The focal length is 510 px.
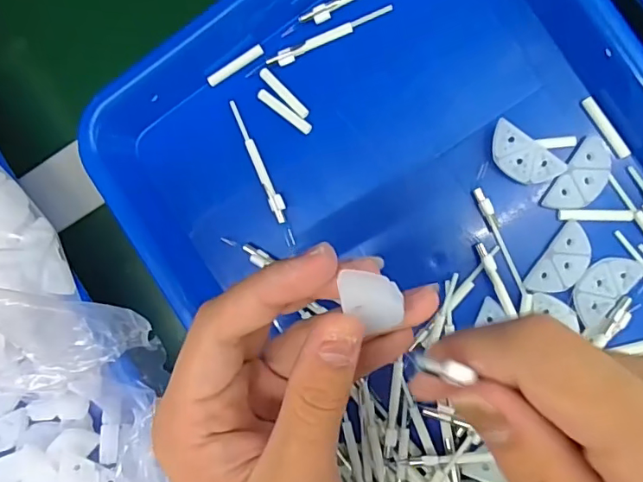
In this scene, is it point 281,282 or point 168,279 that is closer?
point 281,282

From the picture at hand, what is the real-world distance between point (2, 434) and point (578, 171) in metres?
0.35

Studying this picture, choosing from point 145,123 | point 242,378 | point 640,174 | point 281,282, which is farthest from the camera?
point 145,123

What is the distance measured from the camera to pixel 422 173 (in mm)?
263

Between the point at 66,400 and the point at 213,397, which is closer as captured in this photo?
the point at 213,397

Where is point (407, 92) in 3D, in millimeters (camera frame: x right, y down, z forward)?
(44, -76, 262)

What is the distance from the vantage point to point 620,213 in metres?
0.25

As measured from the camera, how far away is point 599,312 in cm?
24.8

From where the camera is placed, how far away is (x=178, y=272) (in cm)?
26.6

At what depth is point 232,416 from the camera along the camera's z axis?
173 millimetres

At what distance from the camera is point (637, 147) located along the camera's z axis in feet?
0.81

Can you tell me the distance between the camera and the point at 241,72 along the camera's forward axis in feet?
0.90

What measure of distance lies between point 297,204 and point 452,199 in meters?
0.08

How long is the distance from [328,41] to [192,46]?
2.78 inches

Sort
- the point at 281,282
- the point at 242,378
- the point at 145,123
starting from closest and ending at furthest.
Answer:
the point at 281,282
the point at 242,378
the point at 145,123

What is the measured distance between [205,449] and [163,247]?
0.414 feet

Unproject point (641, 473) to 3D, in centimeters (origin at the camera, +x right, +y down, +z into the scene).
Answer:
(7.4, 5.4, 11.8)

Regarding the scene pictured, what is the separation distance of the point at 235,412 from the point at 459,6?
0.714 ft

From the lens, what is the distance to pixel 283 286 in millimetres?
153

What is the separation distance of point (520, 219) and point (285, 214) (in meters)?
0.12

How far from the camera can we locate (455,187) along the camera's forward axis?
0.26m

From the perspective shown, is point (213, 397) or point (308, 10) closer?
point (213, 397)

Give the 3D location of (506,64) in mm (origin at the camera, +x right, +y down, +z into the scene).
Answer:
(92, -88, 253)
